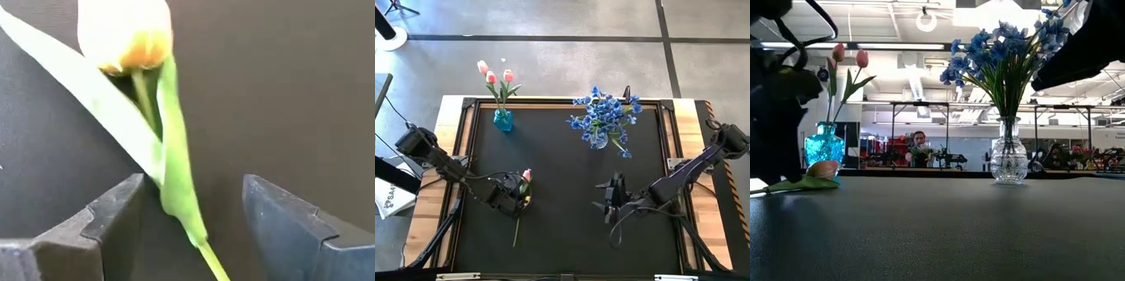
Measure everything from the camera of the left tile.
Prompt: Looking at the gripper, is the bloom at <125, 27> off to its left or its right?
Response: Left, judging by the image.

Prompt: distance from camera to the bloom at <125, 27>?
Response: I'd estimate 93 mm.

Prompt: In this camera frame, is the bloom at <125, 27> above or below where the gripper is pointing, i.e. should it move up or down?
Response: It has to go up to point at the bloom at <125, 27>.

